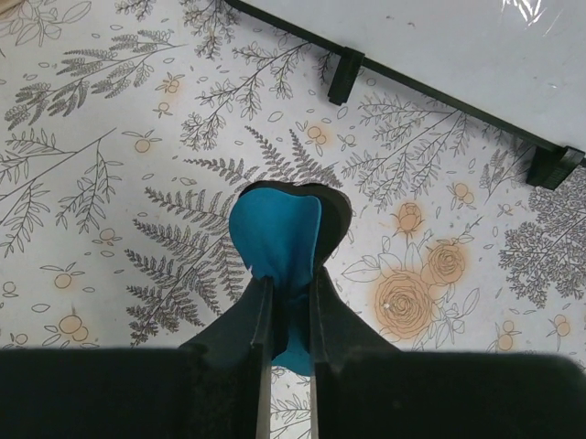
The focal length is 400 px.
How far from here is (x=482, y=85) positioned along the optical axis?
235 millimetres

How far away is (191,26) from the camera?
24.8cm

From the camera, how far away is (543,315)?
265 mm

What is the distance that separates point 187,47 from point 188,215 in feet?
0.348

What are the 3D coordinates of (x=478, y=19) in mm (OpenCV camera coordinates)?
(102, -110, 213)

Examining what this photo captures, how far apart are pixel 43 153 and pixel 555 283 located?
0.337 meters

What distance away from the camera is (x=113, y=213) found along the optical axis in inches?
8.83

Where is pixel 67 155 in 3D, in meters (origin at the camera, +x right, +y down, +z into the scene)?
(-0.128, -0.037, 0.224)

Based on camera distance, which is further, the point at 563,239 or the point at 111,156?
the point at 563,239

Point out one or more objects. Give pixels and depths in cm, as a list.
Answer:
- small blue eraser [276,240]: 11.9 cm

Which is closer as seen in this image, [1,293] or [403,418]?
[403,418]

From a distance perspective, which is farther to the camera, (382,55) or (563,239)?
(563,239)

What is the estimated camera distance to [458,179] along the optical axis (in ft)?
0.876

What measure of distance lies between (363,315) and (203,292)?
0.097m

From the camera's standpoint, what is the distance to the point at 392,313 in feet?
0.805

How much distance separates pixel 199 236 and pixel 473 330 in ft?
0.608

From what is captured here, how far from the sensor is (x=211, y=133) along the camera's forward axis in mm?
241

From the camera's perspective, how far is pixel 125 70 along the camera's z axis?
237 mm
